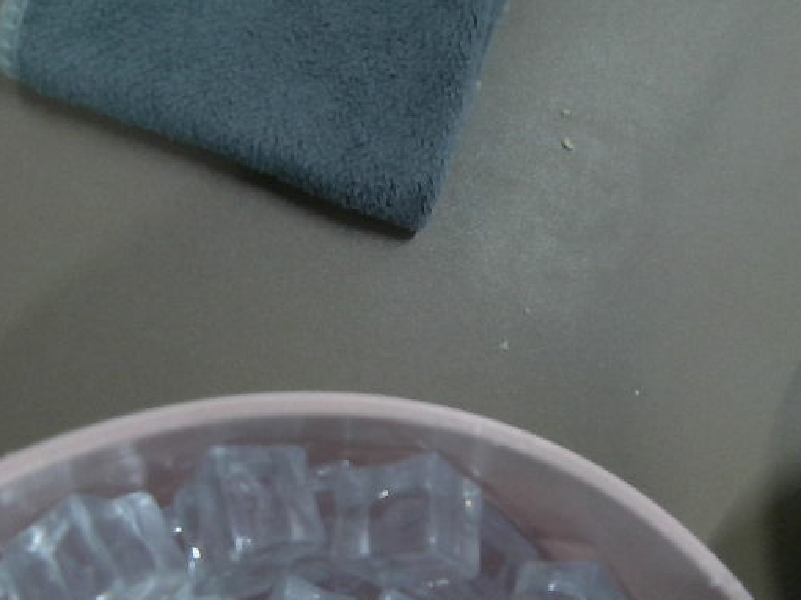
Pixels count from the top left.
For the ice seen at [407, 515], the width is 3.5 centimeters.
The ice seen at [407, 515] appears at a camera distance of 16.4 centimeters.
